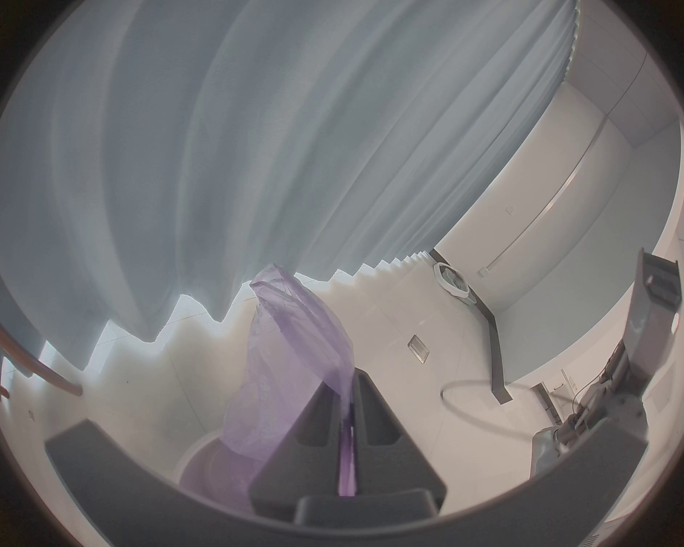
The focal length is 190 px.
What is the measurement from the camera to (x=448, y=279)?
5.259ft

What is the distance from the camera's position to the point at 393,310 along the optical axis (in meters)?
0.928

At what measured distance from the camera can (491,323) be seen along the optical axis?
1.580 meters

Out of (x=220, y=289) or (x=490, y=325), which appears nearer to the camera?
(x=220, y=289)

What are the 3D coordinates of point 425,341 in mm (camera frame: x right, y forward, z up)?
(425, 882, -346)

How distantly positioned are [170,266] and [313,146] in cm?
38.8

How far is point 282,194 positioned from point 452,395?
102.1 centimetres

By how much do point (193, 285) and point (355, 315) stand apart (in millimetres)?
591

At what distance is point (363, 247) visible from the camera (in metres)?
0.756

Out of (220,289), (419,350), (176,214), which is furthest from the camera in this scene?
(419,350)

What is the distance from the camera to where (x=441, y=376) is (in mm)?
753

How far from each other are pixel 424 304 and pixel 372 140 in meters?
1.042

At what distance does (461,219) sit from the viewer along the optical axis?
1682 millimetres

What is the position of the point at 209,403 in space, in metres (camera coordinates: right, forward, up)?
(-0.295, 0.312, -0.288)

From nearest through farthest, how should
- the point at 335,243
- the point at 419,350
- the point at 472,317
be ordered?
the point at 335,243 < the point at 419,350 < the point at 472,317

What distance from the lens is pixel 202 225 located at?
0.950ft

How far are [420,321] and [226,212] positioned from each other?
1011 mm

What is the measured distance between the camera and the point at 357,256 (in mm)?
792

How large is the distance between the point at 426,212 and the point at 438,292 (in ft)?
2.530

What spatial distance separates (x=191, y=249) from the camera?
31.4 cm

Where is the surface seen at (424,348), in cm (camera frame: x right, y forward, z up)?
(40.2, 83.5, -36.7)

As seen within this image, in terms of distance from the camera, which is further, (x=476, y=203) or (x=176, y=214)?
(x=476, y=203)

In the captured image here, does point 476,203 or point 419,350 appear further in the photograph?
point 476,203
